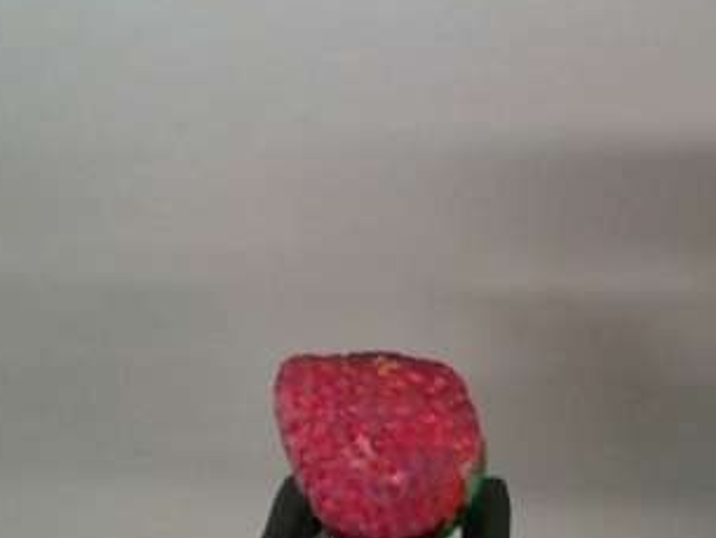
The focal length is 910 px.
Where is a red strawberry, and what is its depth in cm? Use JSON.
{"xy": [383, 442], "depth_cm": 13.7}
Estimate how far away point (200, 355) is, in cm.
27.5
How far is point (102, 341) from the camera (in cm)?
27.7
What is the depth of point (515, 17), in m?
0.246
